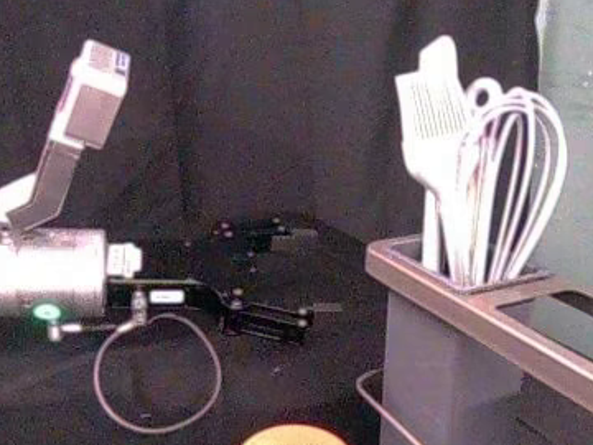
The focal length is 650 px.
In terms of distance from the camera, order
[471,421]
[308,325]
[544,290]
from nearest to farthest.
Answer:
1. [544,290]
2. [471,421]
3. [308,325]

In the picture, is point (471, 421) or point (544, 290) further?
point (471, 421)

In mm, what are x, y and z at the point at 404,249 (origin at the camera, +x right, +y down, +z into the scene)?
(54, 14, 329)

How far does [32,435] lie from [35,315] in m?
0.097

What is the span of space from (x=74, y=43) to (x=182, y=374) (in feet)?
1.440

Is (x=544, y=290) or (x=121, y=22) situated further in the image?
(x=121, y=22)

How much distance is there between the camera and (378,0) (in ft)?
2.781

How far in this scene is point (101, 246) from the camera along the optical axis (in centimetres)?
39.4

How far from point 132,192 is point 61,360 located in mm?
346

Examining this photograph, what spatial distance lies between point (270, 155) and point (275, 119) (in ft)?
0.163

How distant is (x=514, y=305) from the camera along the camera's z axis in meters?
0.269

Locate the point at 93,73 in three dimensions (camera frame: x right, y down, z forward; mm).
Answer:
(-99, -73, 313)

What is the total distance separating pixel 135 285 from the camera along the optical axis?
0.397m

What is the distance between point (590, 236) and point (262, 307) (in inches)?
24.63

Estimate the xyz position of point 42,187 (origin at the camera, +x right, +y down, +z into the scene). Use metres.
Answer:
(-0.141, -0.020, 0.351)

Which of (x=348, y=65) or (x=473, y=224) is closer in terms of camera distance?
(x=473, y=224)

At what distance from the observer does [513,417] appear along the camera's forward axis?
1.020 feet

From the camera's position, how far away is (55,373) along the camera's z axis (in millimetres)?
497

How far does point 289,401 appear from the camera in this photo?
47.5 centimetres

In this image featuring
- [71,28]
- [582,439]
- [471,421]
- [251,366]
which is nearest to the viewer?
[471,421]

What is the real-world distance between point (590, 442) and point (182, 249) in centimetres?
31.4

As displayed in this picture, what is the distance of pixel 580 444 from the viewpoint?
458 mm

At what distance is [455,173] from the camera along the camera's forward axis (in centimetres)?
29.5
